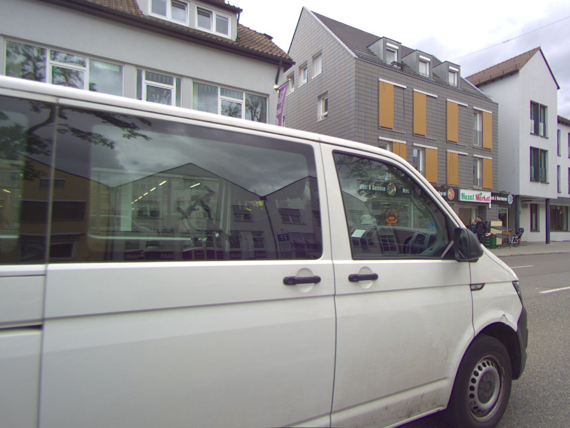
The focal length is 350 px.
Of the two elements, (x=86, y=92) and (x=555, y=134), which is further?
(x=555, y=134)

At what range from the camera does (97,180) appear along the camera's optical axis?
4.96ft

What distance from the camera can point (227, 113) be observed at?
58.6 inches

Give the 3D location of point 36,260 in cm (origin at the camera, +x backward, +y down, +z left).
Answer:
(-265, 32, 179)

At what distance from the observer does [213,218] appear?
1.65 meters

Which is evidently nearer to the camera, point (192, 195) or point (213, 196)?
point (192, 195)

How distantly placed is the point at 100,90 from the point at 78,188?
35cm

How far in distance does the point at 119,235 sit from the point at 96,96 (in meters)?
1.69

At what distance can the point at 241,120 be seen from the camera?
1712 millimetres

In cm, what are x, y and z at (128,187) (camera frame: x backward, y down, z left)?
(-138, -10, 60)

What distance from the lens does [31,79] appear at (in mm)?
1231

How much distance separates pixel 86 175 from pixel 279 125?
0.80 m

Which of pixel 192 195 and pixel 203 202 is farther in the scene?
pixel 203 202

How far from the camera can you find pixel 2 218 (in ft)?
8.59

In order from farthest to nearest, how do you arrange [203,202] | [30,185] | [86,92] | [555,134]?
[555,134] → [203,202] → [86,92] → [30,185]

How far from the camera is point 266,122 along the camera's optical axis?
1.64 metres

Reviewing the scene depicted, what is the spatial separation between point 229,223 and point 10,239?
1929mm

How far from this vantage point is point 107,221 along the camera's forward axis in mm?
1356

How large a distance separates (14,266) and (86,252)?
0.43 m

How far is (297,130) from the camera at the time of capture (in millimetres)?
1664

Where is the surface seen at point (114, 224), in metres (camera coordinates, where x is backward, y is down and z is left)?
(-1.37, 0.04, 0.64)

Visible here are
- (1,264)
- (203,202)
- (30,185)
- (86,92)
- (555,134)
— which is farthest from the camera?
(555,134)

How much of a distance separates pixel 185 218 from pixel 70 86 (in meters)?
0.58
